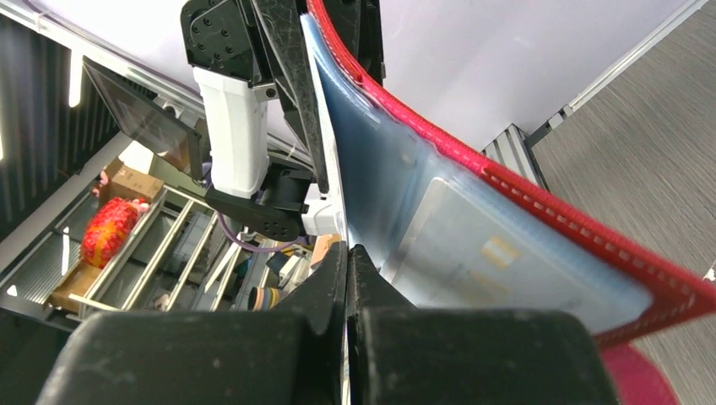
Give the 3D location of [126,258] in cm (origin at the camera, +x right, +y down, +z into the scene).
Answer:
(-224.5, 51.0, 357.8)

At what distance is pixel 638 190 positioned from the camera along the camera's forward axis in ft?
1.379

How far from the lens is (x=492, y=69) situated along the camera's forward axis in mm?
632

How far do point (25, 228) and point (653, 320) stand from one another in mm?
4645

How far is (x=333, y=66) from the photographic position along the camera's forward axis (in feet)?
0.379

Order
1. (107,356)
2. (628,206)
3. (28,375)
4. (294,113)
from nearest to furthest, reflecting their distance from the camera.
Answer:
(107,356), (294,113), (628,206), (28,375)

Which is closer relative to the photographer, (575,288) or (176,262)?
(575,288)

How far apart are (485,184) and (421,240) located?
3.7 cm

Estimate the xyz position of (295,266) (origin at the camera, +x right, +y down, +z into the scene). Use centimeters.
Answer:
(-62.8, 64.6, 398.6)

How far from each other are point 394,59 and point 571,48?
0.288 m

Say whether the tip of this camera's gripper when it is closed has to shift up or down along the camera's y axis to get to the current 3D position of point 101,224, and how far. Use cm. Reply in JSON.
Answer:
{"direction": "down", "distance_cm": 14.3}

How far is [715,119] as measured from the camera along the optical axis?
38.2 centimetres

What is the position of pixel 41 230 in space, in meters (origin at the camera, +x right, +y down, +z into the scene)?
(-3.019, 0.231, 3.496)

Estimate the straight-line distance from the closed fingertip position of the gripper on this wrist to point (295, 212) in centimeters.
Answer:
30.9

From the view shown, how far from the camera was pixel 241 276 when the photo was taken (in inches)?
161.59

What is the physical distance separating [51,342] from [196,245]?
4.832ft

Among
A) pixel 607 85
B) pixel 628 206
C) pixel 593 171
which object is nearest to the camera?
pixel 628 206

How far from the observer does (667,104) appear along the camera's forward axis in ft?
1.431

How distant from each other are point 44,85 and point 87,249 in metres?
1.441

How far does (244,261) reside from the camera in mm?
4261

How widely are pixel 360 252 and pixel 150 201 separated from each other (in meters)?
4.329

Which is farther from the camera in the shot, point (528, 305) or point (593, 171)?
point (593, 171)

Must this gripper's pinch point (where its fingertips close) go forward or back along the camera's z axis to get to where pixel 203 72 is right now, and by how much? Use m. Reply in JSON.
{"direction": "forward", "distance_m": 0.156}

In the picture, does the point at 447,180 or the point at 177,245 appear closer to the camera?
the point at 447,180

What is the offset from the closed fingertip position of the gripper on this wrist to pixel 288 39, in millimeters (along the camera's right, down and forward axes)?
(-26, -94, 15)

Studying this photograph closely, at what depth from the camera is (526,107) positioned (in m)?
0.674

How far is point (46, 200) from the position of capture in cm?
363.1
